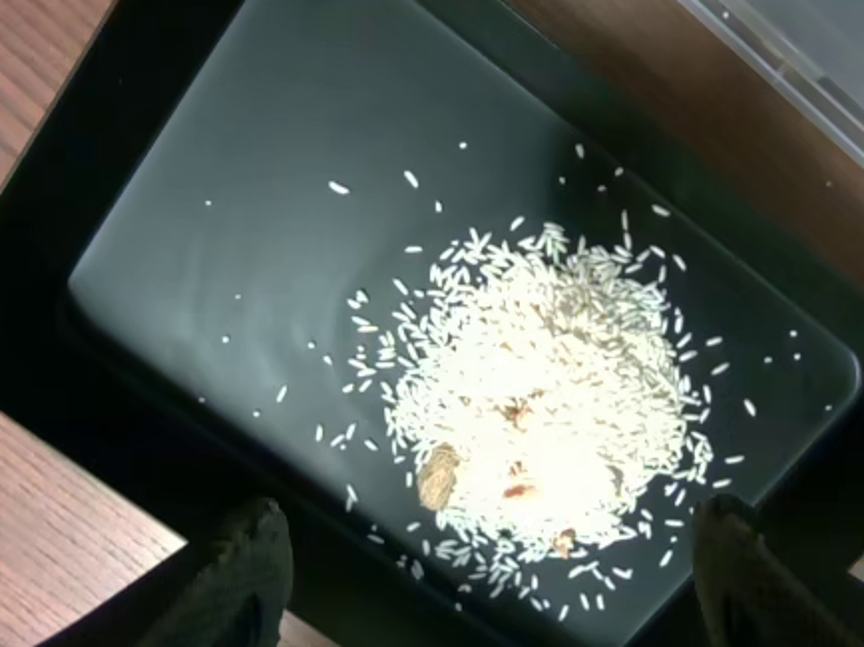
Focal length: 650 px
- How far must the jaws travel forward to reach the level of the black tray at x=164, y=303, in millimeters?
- 134 millimeters
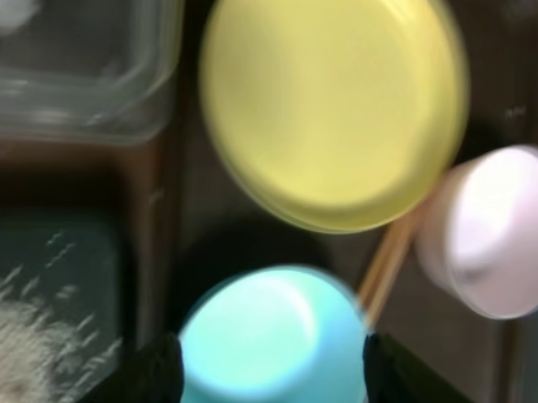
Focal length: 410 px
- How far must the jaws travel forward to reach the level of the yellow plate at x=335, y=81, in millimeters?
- 211 millimeters
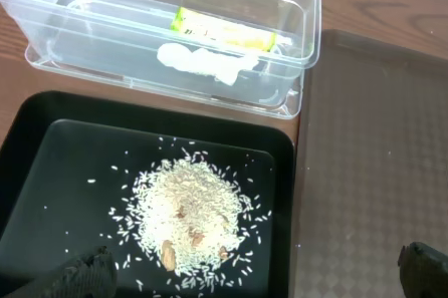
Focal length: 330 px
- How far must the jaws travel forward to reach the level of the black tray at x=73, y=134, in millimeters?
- 242 millimeters
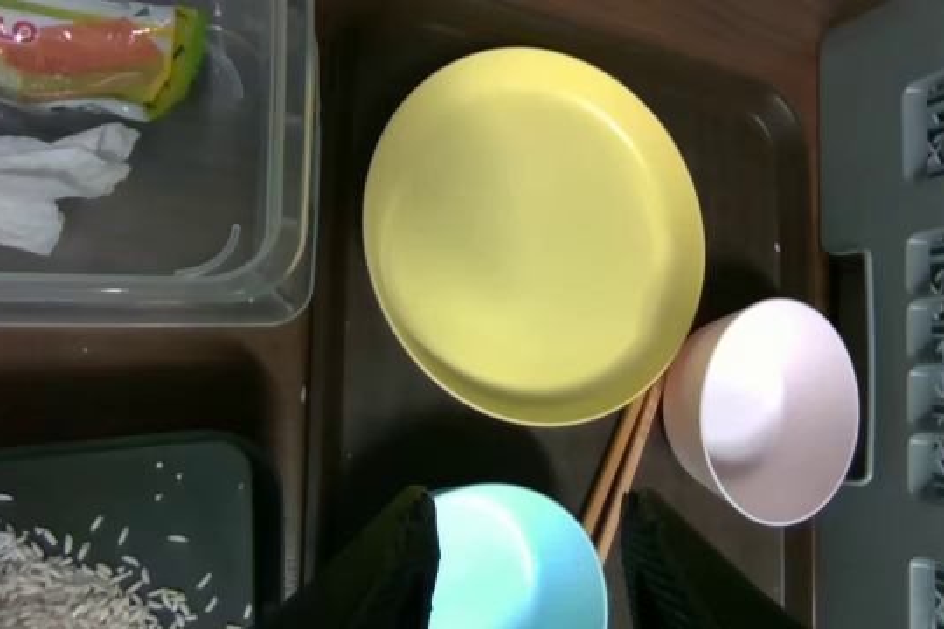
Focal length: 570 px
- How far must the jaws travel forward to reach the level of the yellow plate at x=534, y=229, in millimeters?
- 211 millimeters
